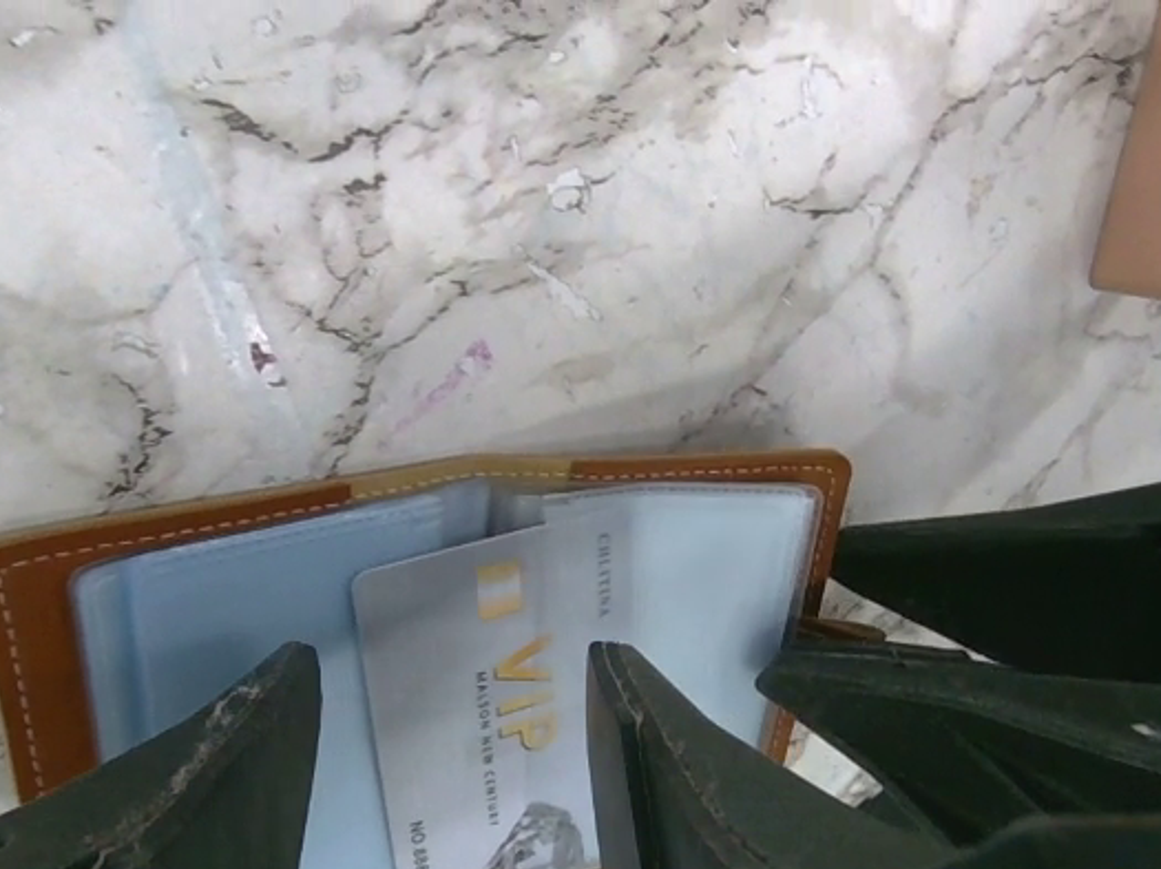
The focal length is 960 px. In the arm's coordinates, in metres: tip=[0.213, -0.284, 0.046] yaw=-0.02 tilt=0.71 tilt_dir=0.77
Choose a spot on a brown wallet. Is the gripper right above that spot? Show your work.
Brown wallet: pixel (29, 562)
Going straight down, the gripper lands at: (399, 612)
Gap right in the picture ≈ -0.055 m
Gap up in the picture ≈ 0.019 m
Picture right, in the arm's axes = (cos(yaw), sin(yaw)) = (cos(-0.02), sin(-0.02)) = (1.000, -0.020)
Picture up, in the arm's axes = (-sin(yaw), cos(yaw)) = (0.020, 1.000)
Move = gap right * picture right + gap up * picture up = -0.055 * (1.000, -0.020) + 0.019 * (0.020, 1.000) = (-0.055, 0.020) m
New position = tip + move = (0.213, -0.284) + (-0.055, 0.020) = (0.158, -0.264) m
Distance to move = sqrt((-0.055)^2 + 0.020^2) = 0.059 m
Lined up (within 0.02 m)? 0.059 >= 0.02, so no
